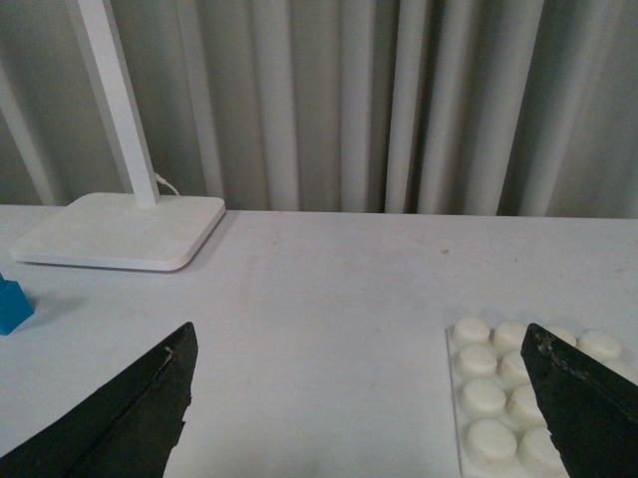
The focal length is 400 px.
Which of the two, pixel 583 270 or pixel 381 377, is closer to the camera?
pixel 381 377

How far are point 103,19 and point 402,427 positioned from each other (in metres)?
0.47

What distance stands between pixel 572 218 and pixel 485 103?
202mm

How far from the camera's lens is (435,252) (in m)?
0.46

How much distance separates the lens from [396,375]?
306mm

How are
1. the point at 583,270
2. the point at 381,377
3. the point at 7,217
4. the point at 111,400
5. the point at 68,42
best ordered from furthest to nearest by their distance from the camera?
the point at 7,217, the point at 68,42, the point at 583,270, the point at 381,377, the point at 111,400

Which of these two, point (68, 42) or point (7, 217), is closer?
point (68, 42)

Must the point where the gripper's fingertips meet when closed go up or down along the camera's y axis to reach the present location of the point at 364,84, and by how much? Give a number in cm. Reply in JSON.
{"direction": "up", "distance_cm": 21.5}

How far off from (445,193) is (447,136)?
8.2 cm

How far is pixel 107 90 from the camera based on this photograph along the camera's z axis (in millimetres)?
438

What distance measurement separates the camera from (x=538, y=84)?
1.545 feet

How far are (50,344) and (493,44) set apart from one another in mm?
538

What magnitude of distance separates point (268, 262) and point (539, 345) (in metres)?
0.37

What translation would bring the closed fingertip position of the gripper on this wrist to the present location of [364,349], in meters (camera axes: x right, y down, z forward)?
(0.030, 0.065, 0.230)

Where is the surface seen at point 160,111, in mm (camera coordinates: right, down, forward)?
(-217, -182, 540)

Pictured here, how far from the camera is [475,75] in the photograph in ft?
1.55

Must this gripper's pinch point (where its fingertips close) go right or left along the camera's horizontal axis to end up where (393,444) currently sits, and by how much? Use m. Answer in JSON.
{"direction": "right", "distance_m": 0.040}

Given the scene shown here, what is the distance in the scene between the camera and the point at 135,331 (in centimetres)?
35.0

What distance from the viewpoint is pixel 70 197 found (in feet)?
2.02

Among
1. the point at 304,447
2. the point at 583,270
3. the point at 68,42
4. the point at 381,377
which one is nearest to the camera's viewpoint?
the point at 304,447

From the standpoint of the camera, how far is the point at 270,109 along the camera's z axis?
0.51m

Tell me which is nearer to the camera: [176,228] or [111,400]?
[111,400]

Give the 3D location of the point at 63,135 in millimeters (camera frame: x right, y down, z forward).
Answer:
(-369, -156, 567)

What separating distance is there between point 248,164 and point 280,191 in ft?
0.20

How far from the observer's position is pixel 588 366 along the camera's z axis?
0.08 meters

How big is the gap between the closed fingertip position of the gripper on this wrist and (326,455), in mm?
189

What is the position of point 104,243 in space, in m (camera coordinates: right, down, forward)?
(-0.244, 0.000, 0.447)
